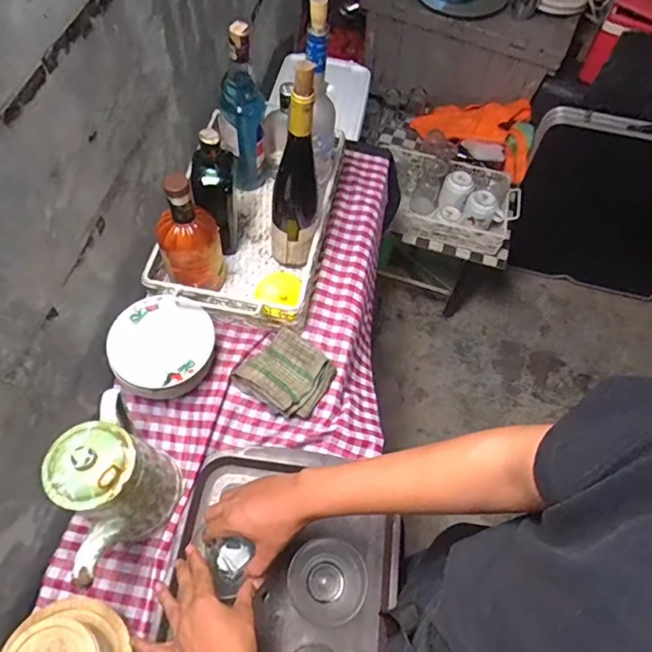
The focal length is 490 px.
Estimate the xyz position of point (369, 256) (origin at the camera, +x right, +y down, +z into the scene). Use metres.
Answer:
(0.080, -0.127, 0.913)

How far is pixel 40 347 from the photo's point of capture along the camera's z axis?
0.59m

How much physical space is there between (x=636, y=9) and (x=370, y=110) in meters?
0.79

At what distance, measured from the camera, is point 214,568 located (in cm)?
56.3

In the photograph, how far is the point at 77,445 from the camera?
1.745 feet

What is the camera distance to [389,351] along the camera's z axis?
1707 mm

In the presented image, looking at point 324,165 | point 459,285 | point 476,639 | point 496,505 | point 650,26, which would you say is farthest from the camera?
point 459,285

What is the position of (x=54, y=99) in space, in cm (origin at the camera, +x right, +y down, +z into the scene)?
(-29.4, -24.6, 53.6)

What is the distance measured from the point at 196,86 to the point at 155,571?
2.620 feet

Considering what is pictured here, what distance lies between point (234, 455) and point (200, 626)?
0.26 m

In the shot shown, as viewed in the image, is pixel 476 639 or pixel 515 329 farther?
pixel 515 329

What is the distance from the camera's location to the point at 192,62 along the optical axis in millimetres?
868

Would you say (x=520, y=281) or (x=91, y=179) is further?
(x=520, y=281)

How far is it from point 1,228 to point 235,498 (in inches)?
14.80

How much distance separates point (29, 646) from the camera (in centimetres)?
53.6

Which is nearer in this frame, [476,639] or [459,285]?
[476,639]

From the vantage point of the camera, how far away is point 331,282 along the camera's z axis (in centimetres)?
86.2

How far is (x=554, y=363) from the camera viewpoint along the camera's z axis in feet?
5.77

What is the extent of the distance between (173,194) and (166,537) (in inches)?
18.47

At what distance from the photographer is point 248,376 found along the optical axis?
743 mm

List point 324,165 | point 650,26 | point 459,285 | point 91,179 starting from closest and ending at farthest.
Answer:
point 91,179
point 324,165
point 650,26
point 459,285

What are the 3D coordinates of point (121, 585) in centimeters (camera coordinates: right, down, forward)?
(-27.3, 34.6, 66.0)

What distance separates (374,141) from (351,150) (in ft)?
1.90
